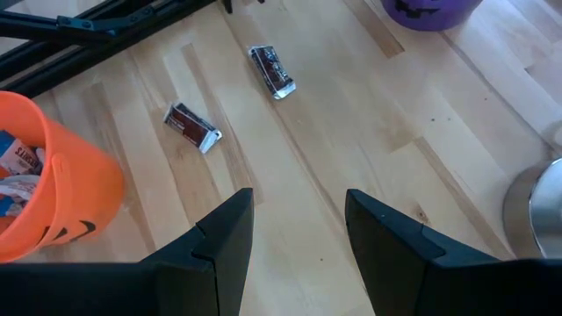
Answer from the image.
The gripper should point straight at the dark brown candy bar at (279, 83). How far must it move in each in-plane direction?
To aim the arm at the dark brown candy bar at (279, 83), jog it 1.1 cm to the left and 1.8 cm up.
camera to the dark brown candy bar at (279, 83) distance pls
The dark brown candy bar at (279, 83) sits 33.1 cm from the camera.
